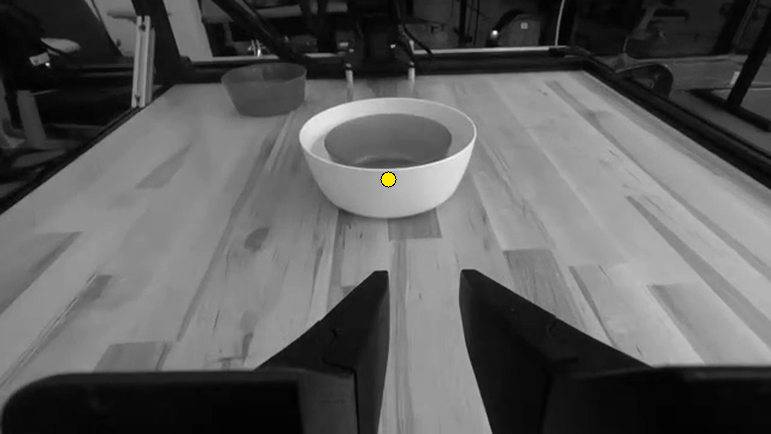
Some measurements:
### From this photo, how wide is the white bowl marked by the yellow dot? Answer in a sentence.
I'd say 142 millimetres.

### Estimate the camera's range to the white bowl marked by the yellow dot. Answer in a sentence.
I'd say 308 millimetres.

